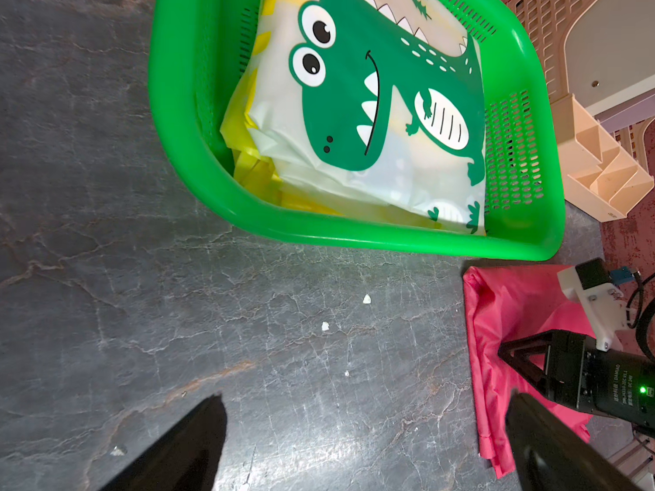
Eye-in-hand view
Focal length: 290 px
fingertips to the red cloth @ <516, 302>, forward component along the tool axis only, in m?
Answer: Approximately 0.243 m.
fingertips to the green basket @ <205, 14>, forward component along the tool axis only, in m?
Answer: Approximately 0.130 m.
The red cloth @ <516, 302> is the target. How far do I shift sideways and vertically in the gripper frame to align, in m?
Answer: You'd move 0.193 m to the right and 0.147 m down.
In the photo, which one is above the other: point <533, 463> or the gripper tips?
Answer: The gripper tips appear above point <533, 463> in the photo.
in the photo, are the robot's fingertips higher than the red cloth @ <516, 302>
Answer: No.
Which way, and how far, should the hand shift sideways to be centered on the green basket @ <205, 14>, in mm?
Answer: 87 mm to the left, approximately.
